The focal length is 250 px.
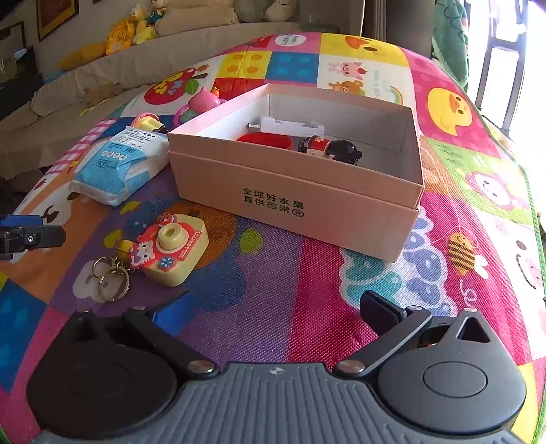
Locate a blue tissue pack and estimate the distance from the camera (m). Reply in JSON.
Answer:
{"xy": [115, 164], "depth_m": 0.213}

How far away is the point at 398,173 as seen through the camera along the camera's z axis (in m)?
0.265

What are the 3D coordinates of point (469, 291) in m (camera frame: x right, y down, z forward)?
(0.150, 0.048, 0.151)

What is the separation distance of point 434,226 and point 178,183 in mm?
239

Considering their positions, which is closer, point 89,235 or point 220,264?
point 220,264

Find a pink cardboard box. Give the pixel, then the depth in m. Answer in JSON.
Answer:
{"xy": [293, 191], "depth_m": 0.171}

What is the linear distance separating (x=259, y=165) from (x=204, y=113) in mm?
101

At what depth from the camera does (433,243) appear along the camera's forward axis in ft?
0.618

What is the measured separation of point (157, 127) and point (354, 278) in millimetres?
298

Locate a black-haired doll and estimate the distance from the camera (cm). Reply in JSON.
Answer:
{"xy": [329, 150], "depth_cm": 25.3}

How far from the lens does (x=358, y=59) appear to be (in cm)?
42.9

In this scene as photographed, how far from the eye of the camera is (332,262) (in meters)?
0.180

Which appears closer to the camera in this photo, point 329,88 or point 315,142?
point 315,142

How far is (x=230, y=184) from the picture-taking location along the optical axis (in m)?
0.192

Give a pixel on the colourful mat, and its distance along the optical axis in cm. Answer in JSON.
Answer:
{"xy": [460, 164], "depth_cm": 32.2}

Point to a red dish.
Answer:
[264, 140]

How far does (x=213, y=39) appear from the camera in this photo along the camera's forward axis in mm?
961

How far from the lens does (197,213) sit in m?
0.219

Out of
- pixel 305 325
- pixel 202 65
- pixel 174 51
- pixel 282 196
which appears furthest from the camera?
pixel 174 51

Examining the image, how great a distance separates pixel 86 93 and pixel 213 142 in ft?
4.994

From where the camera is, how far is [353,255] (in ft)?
0.606

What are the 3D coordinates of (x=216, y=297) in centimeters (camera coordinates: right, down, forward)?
(-3.9, 4.4, 16.0)
